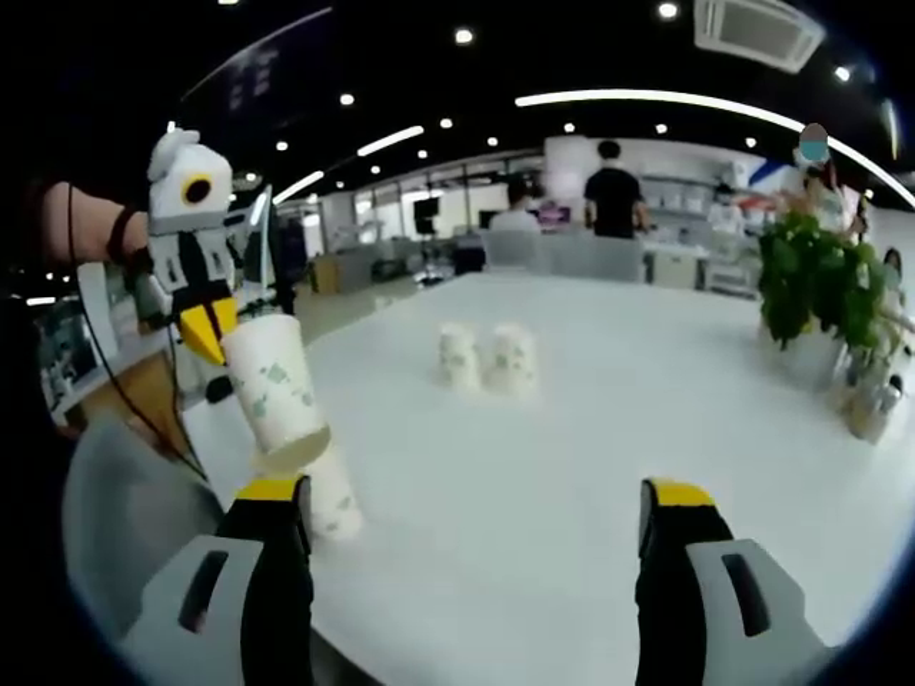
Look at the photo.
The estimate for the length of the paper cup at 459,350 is 90 mm.
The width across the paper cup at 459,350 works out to 54 mm.
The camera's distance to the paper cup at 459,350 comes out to 408 mm.
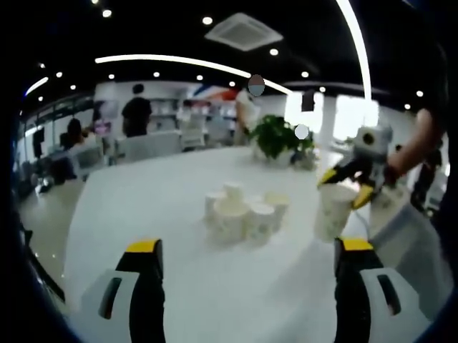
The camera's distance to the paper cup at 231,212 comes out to 297 mm.
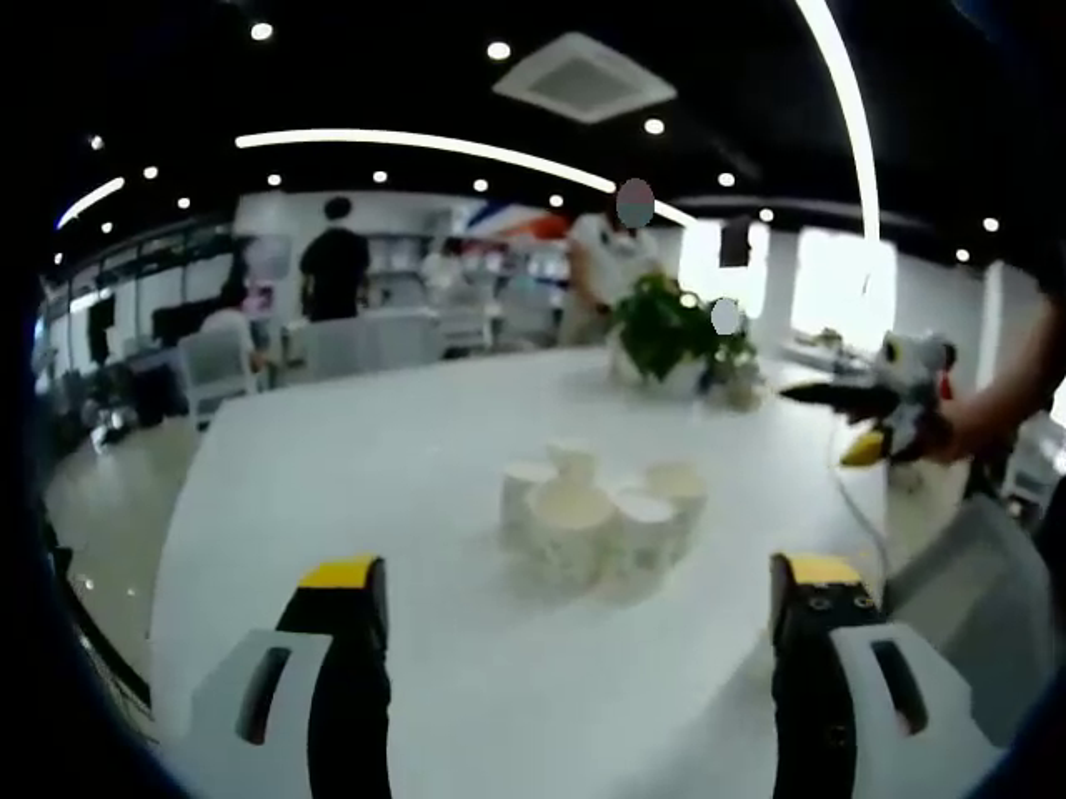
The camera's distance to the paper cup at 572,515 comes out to 279 mm.
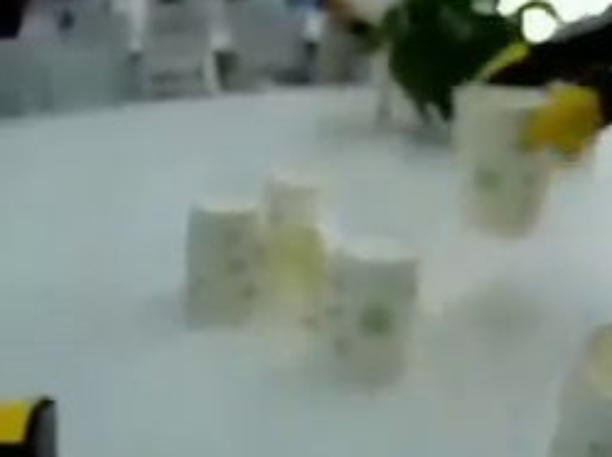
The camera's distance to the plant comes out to 792 mm.
